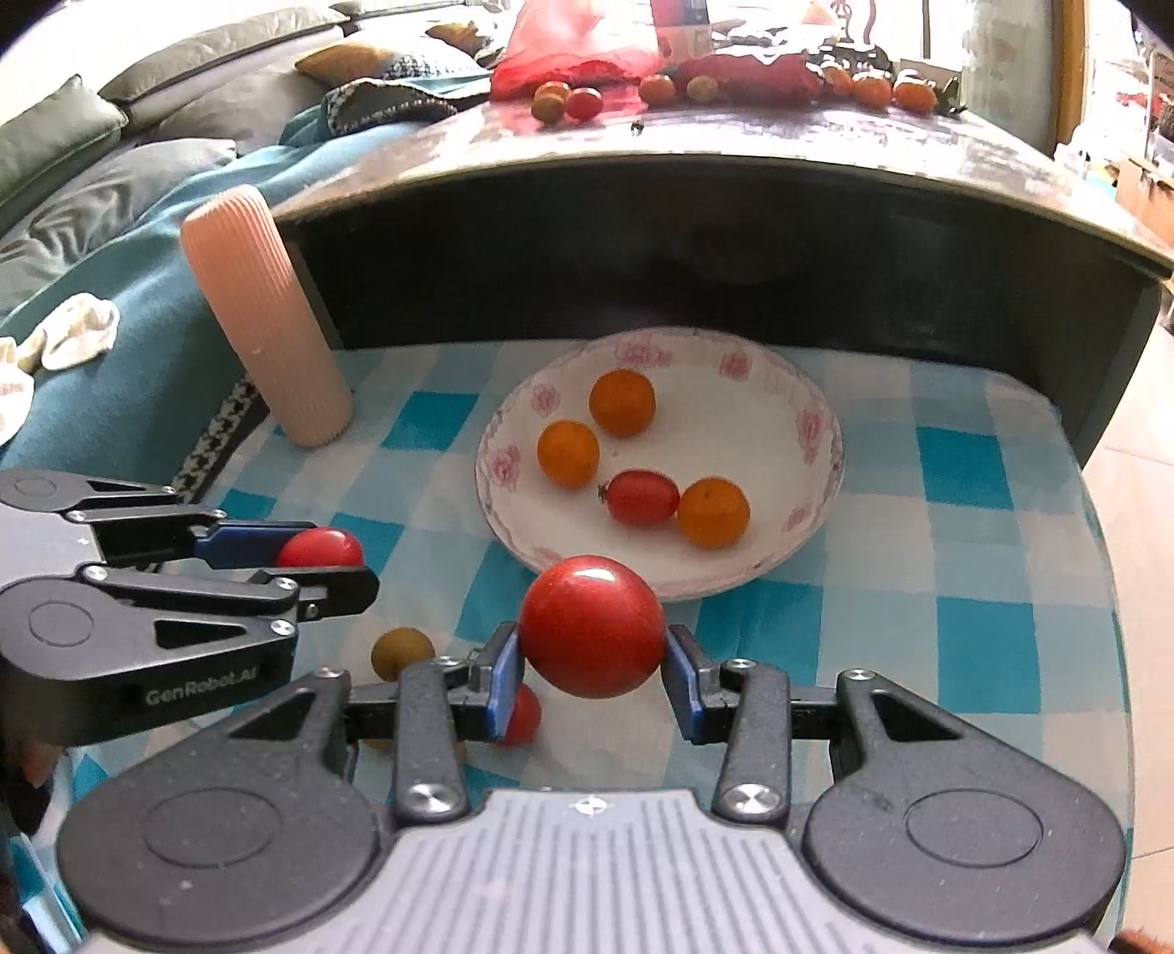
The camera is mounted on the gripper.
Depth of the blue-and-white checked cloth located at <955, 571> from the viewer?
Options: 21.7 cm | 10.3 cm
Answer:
21.7 cm
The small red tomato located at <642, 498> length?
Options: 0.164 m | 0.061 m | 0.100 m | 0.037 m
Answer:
0.037 m
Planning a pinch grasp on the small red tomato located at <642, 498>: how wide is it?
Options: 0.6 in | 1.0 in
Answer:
1.0 in
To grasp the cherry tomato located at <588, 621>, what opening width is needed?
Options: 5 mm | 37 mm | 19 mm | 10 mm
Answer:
37 mm
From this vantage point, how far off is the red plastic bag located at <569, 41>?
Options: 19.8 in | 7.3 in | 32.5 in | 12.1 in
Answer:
19.8 in
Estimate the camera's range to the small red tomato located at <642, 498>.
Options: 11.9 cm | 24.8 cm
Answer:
24.8 cm
